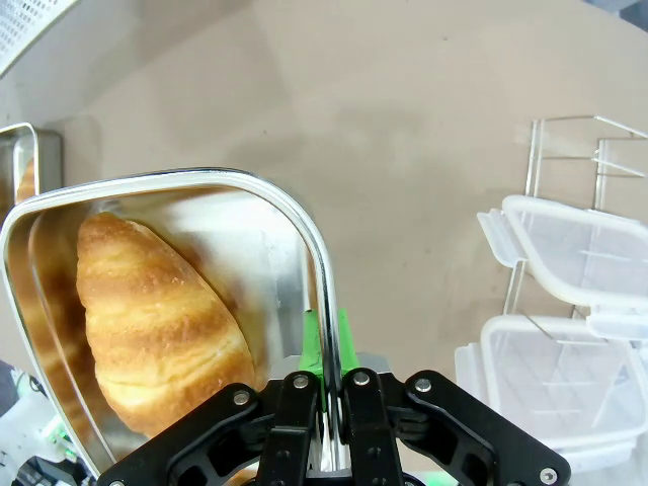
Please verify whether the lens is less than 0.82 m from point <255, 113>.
yes
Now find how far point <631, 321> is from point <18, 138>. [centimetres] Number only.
66.8
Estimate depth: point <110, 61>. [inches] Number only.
13.0
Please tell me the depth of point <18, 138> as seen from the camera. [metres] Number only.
0.355
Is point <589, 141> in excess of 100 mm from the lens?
yes
